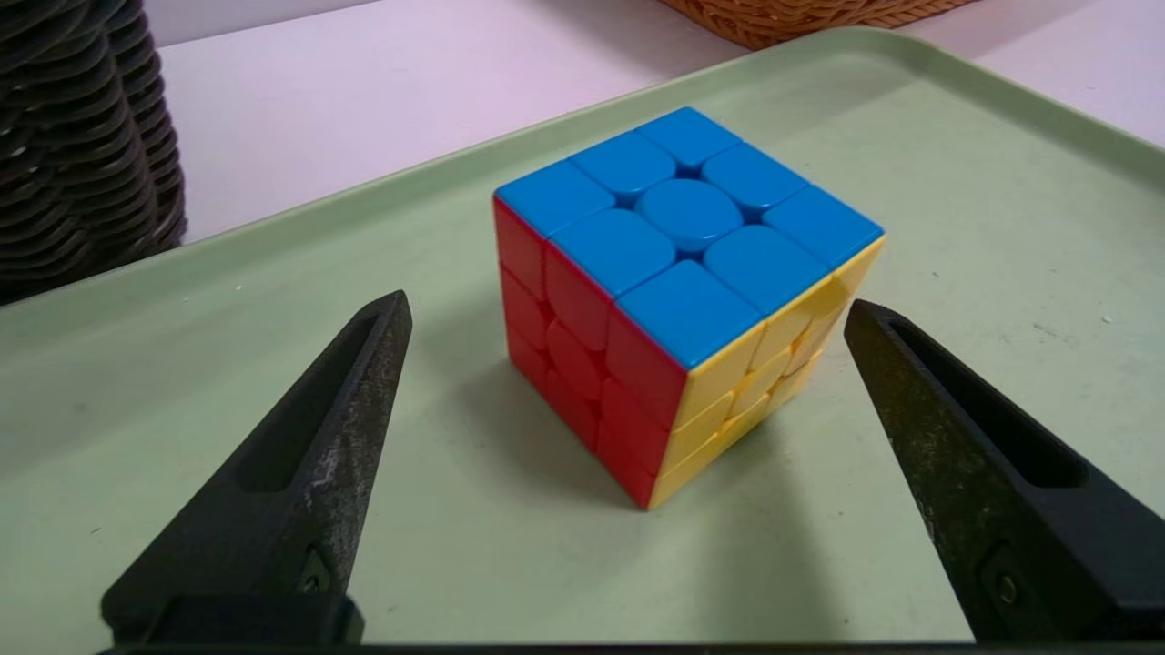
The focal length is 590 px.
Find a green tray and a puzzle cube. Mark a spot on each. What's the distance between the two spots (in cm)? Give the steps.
Green tray: at (1013, 192), depth ≈ 21.6 cm
Puzzle cube: at (685, 260), depth ≈ 10.3 cm
Gap across the image ≈ 14.8 cm
Depth gap = 21.6 - 10.3 = 11.3 cm
Total distance = √(gap across the image² + depth gap²) = √(14.8² + 11.3²) = 18.6 cm
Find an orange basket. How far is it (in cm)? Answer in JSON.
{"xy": [754, 33], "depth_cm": 27.7}
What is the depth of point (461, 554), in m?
0.124
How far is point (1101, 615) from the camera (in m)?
0.062
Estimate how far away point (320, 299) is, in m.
0.167
